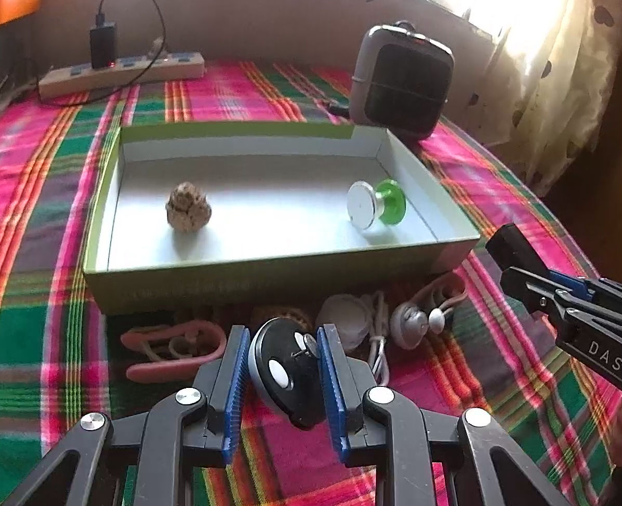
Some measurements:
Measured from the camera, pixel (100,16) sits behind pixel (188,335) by 0.154 m.
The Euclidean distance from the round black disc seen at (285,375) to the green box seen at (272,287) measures 0.070 m.
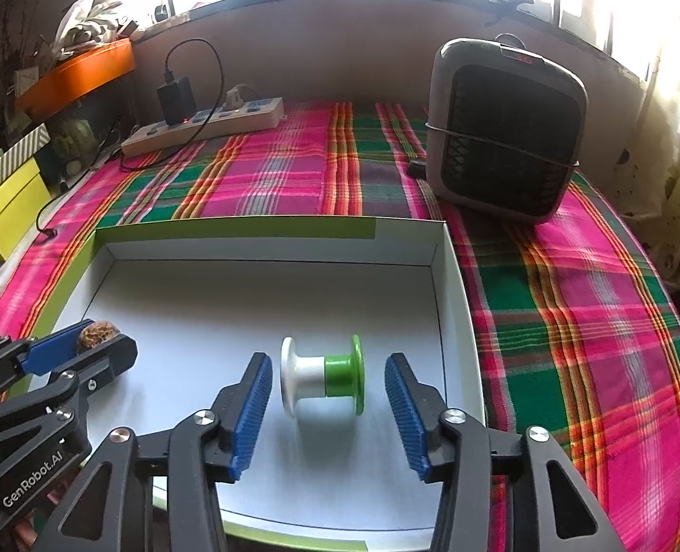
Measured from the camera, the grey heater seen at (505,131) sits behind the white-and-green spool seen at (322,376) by 0.048 m.
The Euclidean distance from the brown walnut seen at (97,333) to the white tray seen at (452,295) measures 0.184 m.
